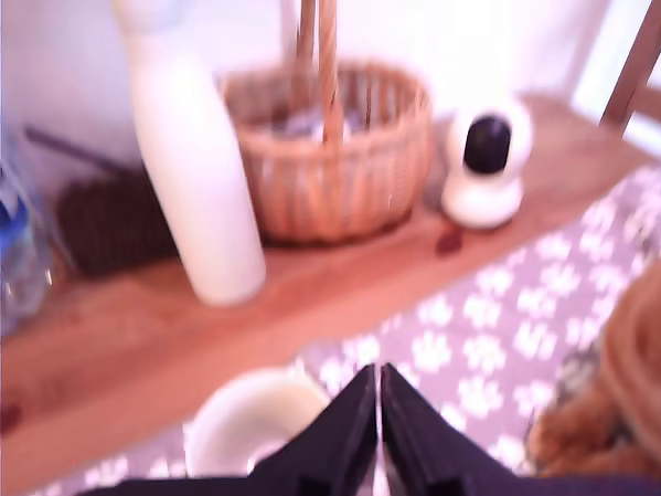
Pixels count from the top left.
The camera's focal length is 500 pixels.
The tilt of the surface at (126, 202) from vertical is 86 deg.
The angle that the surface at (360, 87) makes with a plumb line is 9 deg.
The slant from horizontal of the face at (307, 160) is 78 deg.
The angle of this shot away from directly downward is 50 deg.
